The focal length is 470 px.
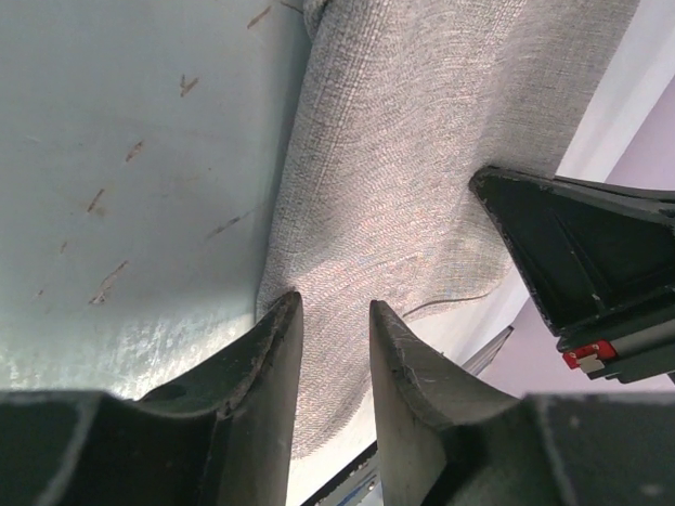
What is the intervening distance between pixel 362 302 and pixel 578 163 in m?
0.35

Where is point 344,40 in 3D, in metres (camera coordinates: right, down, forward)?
(0.001, -0.046, 0.101)

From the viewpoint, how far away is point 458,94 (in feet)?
0.52

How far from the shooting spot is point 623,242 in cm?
18.5

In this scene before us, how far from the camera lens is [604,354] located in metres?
0.18

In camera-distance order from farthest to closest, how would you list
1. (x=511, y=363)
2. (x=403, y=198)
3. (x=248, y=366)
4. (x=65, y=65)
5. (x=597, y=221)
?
(x=511, y=363), (x=597, y=221), (x=403, y=198), (x=248, y=366), (x=65, y=65)

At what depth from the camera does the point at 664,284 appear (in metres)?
0.17

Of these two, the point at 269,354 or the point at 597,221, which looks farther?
the point at 597,221

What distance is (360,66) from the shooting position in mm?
107

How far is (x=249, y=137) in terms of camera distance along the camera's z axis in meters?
0.10

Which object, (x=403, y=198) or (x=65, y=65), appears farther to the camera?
(x=403, y=198)

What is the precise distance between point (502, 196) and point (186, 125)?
0.16m

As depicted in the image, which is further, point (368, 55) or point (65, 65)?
point (368, 55)

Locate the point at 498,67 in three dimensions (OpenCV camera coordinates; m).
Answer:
(0.059, -0.067, 0.168)

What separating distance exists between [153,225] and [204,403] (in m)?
0.05

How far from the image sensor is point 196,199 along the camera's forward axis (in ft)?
0.34

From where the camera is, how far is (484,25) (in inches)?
5.71

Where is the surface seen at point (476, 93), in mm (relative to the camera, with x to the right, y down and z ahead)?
(49, -57, 165)

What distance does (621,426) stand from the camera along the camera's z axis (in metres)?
0.03

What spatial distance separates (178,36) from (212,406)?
61 mm

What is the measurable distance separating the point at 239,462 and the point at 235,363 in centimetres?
3.0

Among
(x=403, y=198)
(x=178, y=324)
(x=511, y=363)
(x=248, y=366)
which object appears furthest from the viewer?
(x=511, y=363)

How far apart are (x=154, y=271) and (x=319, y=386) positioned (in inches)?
4.22
